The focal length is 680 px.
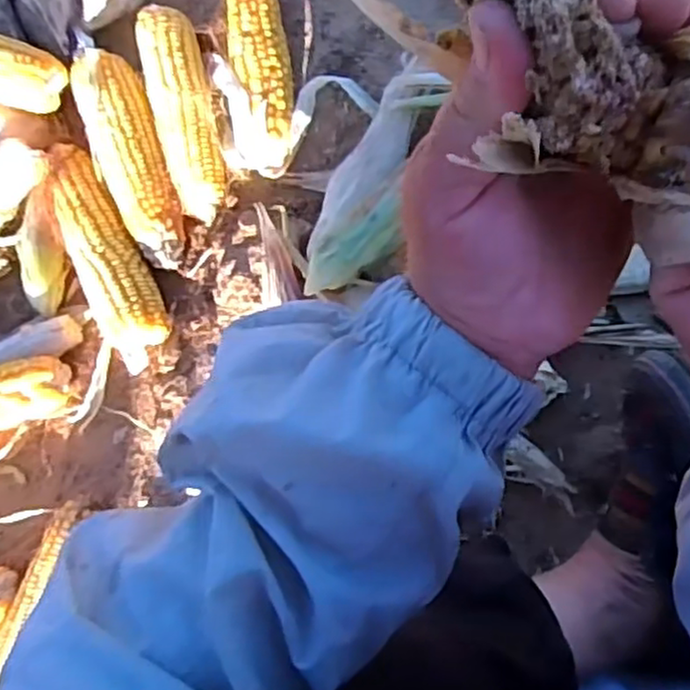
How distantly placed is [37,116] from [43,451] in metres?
0.284

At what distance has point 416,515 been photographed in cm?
23.0

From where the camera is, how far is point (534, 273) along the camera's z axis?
0.212m

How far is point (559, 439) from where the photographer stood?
1.687 ft

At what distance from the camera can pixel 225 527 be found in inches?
8.92

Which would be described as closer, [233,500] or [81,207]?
[233,500]

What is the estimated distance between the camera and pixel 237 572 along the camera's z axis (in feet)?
0.719

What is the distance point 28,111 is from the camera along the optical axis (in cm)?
63.0

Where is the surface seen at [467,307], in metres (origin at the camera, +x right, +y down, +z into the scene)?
(0.040, -0.012, 0.214)

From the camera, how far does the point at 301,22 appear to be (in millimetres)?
611

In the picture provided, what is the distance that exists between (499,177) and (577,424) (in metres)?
0.363

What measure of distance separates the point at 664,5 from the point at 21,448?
1.965 ft

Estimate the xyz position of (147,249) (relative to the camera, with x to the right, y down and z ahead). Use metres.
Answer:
(-0.152, -0.076, 0.591)

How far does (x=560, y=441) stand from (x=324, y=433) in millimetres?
357

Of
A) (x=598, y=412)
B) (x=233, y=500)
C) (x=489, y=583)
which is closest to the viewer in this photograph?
(x=233, y=500)

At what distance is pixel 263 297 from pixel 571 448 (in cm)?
26.8

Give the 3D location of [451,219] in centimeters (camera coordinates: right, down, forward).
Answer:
(3.3, -3.7, 19.8)

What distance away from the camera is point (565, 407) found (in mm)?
515

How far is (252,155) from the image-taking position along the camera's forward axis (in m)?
0.583

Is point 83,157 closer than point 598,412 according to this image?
No

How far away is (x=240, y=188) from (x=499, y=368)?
1.414 ft

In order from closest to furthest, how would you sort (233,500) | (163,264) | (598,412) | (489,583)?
(233,500) < (489,583) < (598,412) < (163,264)
